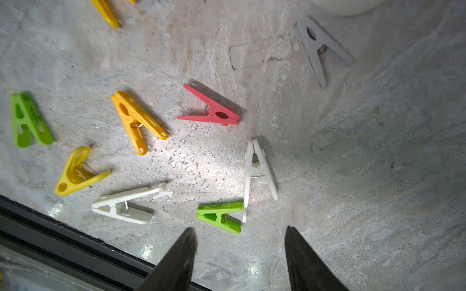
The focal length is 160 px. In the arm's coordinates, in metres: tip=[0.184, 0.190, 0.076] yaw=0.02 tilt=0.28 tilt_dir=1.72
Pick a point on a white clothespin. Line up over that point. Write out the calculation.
White clothespin: pixel (256, 170)
Spot straight below the gripper: (240, 181)
Offset right in the image: about 0.015 m
Offset up in the image: about 0.013 m
Image right, in the arm's axes = (cos(yaw), sin(yaw)) = (cos(0.02), sin(0.02)) = (1.000, 0.020)
Image up, in the arm's axes = (-sin(yaw), cos(yaw)) = (-0.020, 1.000)
Move = offset right * image right + offset up * image up = 0.015 * (1.000, 0.020) + 0.013 * (-0.020, 1.000) = (0.015, 0.013) m
Goal = tip + move = (0.184, 0.190) + (0.015, 0.013) = (0.199, 0.203) m
Distance to move = sqrt(0.015^2 + 0.013^2) = 0.01985 m
Lined up before moving (within 0.02 m)? 0.01985 < 0.02, so yes
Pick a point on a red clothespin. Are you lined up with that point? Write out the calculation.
Red clothespin: pixel (220, 114)
Spot straight below the gripper: (240, 181)
Offset right in the image: about -0.019 m
Offset up in the image: about 0.064 m
Image right, in the arm's axes = (cos(yaw), sin(yaw)) = (cos(0.02), sin(0.02)) = (1.000, 0.020)
Image up, in the arm's axes = (-sin(yaw), cos(yaw)) = (-0.020, 1.000)
Move = offset right * image right + offset up * image up = -0.019 * (1.000, 0.020) + 0.064 * (-0.020, 1.000) = (-0.020, 0.064) m
Goal = tip + move = (0.184, 0.190) + (-0.020, 0.064) = (0.164, 0.254) m
Distance to move = sqrt((-0.020)^2 + 0.064^2) = 0.067 m
Lined up (within 0.02 m)? 0.067 >= 0.02, so no
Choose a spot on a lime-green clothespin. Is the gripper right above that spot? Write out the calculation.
Lime-green clothespin: pixel (211, 213)
Spot straight below the gripper: (240, 181)
Offset right in the image: about -0.031 m
Offset up in the image: about -0.033 m
Image right, in the arm's axes = (cos(yaw), sin(yaw)) = (cos(0.02), sin(0.02)) = (1.000, 0.020)
Image up, in the arm's axes = (-sin(yaw), cos(yaw)) = (-0.020, 1.000)
Move = offset right * image right + offset up * image up = -0.031 * (1.000, 0.020) + (-0.033) * (-0.020, 1.000) = (-0.030, -0.034) m
Goal = tip + move = (0.184, 0.190) + (-0.030, -0.034) = (0.154, 0.156) m
Distance to move = sqrt((-0.030)^2 + (-0.034)^2) = 0.045 m
Lined up (within 0.02 m)? 0.045 >= 0.02, so no
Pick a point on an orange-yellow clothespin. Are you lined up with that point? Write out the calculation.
Orange-yellow clothespin: pixel (135, 117)
Spot straight below the gripper: (240, 181)
Offset right in the image: about -0.096 m
Offset up in the image: about 0.061 m
Image right, in the arm's axes = (cos(yaw), sin(yaw)) = (cos(0.02), sin(0.02)) = (1.000, 0.020)
Image up, in the arm's axes = (-sin(yaw), cos(yaw)) = (-0.020, 1.000)
Move = offset right * image right + offset up * image up = -0.096 * (1.000, 0.020) + 0.061 * (-0.020, 1.000) = (-0.097, 0.059) m
Goal = tip + move = (0.184, 0.190) + (-0.097, 0.059) = (0.087, 0.249) m
Distance to move = sqrt((-0.097)^2 + 0.059^2) = 0.114 m
Lined up (within 0.02 m)? 0.114 >= 0.02, so no
